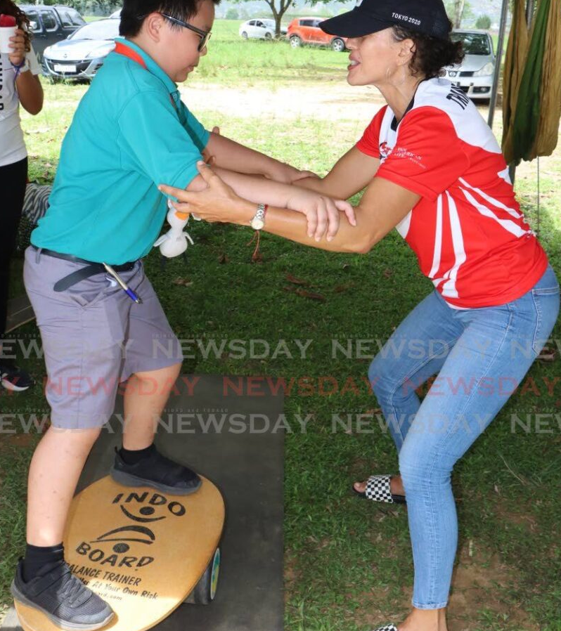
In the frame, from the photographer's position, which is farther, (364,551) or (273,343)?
(273,343)

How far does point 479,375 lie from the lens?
2.52 metres

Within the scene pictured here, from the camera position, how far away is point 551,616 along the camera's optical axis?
3.02 meters

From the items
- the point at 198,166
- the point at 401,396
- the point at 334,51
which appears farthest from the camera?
the point at 334,51

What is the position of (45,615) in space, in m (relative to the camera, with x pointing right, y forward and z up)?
(-0.84, 2.62, -1.08)

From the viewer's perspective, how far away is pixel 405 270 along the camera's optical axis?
22.2ft

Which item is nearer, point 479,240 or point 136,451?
point 479,240

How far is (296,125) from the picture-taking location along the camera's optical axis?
45.4 ft

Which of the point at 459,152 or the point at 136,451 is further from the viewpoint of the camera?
the point at 136,451

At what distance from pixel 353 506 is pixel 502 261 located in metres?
1.62

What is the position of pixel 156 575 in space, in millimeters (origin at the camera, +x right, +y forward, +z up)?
(-481, 2829, -1009)

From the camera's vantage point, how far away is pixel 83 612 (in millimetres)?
2597

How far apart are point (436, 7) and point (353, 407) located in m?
2.65

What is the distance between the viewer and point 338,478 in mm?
3843

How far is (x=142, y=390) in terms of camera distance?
310 centimetres

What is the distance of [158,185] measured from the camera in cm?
224

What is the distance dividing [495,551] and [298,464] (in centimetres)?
109

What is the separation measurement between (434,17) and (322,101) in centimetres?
1492

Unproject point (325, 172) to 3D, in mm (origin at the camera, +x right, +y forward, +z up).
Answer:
(648, 10624, 2080)

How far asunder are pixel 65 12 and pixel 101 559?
779 inches

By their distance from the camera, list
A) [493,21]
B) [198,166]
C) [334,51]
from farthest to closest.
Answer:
1. [493,21]
2. [334,51]
3. [198,166]

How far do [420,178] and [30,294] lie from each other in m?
1.42

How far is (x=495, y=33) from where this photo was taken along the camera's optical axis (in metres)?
38.3
